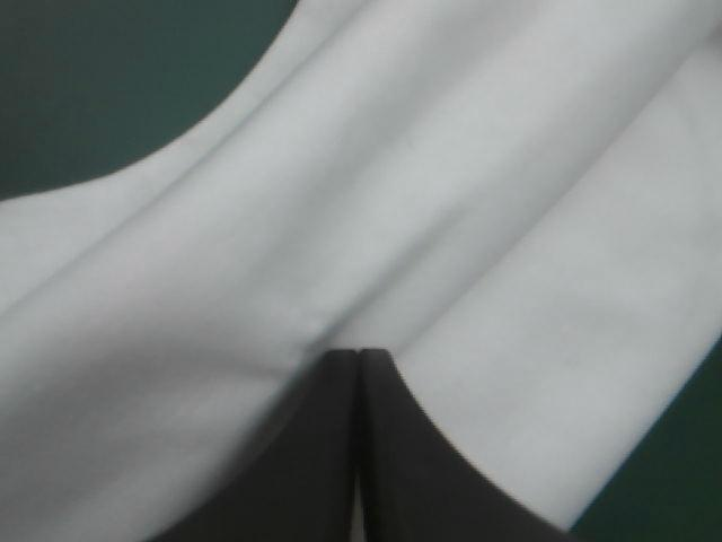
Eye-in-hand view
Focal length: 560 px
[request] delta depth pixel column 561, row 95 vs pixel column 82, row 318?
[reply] Pixel column 561, row 95 sits deeper in the scene than pixel column 82, row 318, by 27mm.
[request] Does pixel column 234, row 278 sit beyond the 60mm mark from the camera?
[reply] Yes
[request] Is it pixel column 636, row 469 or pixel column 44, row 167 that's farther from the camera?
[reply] Checking pixel column 636, row 469 against pixel column 44, row 167, the farther from the camera turns out to be pixel column 636, row 469.
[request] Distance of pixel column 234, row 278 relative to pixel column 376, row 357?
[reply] The actual distance between pixel column 376, row 357 and pixel column 234, row 278 is close to 32mm.
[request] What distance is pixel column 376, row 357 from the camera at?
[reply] From the viewpoint of this photo, pixel column 376, row 357 is 110mm away.
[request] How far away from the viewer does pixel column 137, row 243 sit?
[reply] The depth of pixel column 137, row 243 is 106mm.
